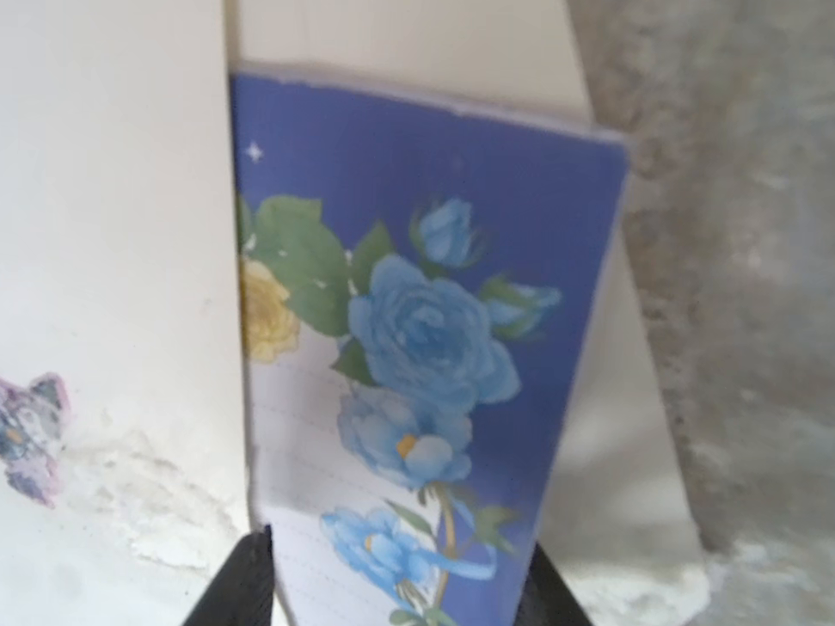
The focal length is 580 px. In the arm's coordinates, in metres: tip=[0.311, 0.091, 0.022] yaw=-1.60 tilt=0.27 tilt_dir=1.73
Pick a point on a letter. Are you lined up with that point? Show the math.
Letter: pixel (427, 308)
Going straight down, the gripper lands at: (369, 562)
Error right in the picture: about 0.007 m
Error up in the picture: about 0.048 m
Picture right, in the arm's axes = (cos(yaw), sin(yaw)) = (cos(-1.60), sin(-1.60)) = (-0.029, -1.000)
Picture up, in the arm's axes = (-sin(yaw), cos(yaw)) = (1.000, -0.029)
Move = error right * picture right + error up * picture up = 0.007 * (-0.029, -1.000) + 0.048 * (1.000, -0.029) = (0.048, -0.008) m
New position = tip + move = (0.311, 0.091) + (0.048, -0.008) = (0.359, 0.083) m
Distance to move = sqrt(0.048^2 + (-0.008)^2) = 0.049 m
Lined up (within 0.02 m)? 0.049 >= 0.02, so no
